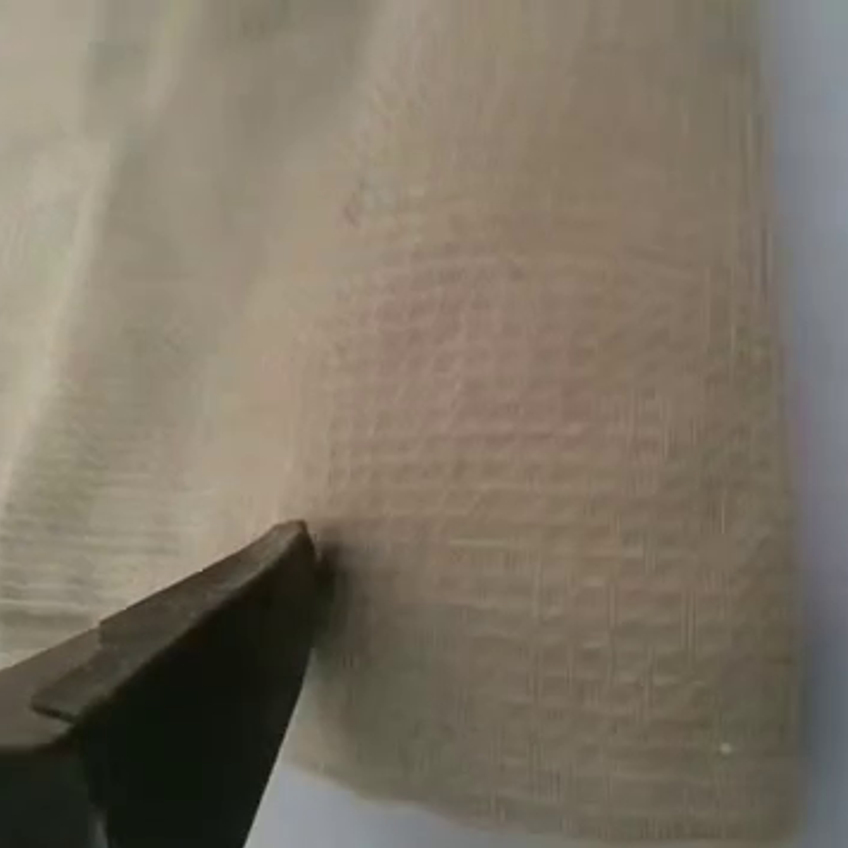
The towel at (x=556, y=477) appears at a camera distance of 4.2 inches.
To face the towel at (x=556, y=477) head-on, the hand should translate 0.2 inches to the left and 0.5 inches up.
